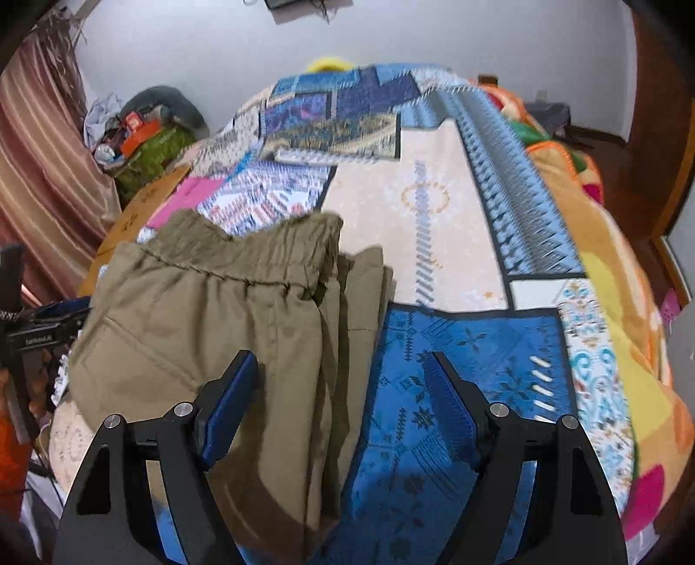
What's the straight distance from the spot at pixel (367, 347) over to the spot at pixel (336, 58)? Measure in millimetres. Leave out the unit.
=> 1545
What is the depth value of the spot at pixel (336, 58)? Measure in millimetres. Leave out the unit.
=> 1040
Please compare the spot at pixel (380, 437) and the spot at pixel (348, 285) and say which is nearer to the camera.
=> spot at pixel (380, 437)
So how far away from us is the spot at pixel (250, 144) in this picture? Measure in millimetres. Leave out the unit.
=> 593
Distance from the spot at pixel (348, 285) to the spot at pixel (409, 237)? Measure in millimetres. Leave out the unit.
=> 99
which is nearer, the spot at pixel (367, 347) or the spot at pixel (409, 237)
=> spot at pixel (367, 347)
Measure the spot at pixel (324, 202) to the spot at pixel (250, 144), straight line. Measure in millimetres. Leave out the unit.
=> 477
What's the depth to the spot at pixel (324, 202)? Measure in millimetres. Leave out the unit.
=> 271
